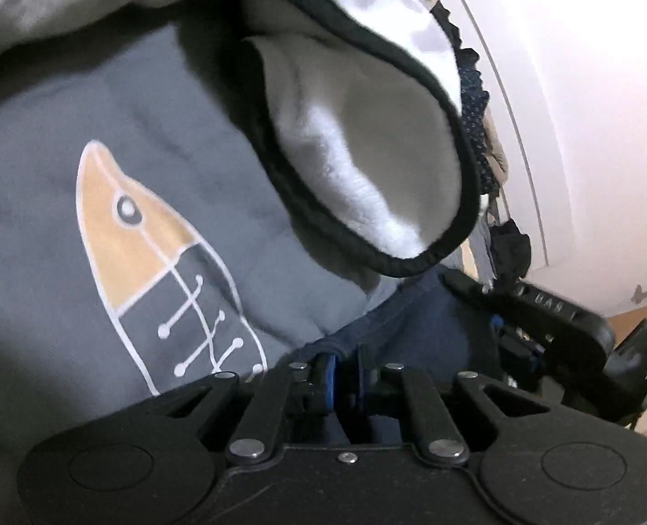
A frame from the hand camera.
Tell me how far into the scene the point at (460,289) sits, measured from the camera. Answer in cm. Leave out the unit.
24
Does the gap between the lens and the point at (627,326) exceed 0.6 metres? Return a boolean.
true
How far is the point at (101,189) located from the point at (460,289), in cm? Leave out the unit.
23
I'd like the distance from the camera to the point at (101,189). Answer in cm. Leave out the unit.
8
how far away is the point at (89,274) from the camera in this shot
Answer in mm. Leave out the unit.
73
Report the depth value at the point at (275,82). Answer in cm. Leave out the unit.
13
